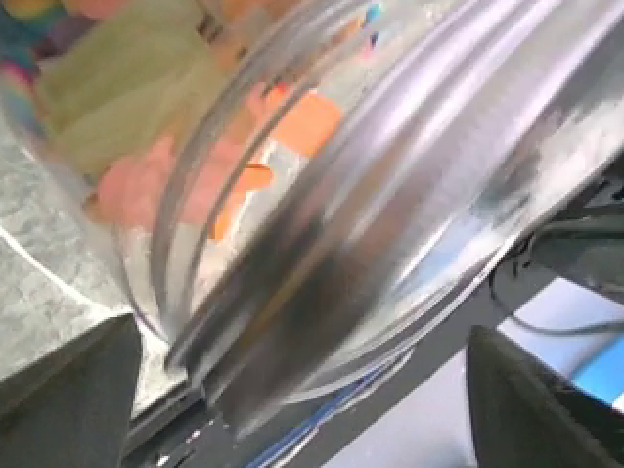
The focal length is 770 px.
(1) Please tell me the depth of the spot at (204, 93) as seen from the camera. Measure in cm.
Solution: Estimated at 11.2 centimetres.
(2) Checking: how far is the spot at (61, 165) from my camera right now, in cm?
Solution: I'd estimate 13.0 centimetres.
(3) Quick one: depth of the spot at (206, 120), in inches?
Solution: 4.3 inches from the camera.
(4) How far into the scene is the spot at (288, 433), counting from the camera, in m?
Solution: It's about 0.379 metres away.
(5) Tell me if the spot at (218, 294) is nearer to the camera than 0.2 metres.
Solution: yes
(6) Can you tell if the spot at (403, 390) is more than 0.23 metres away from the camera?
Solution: yes
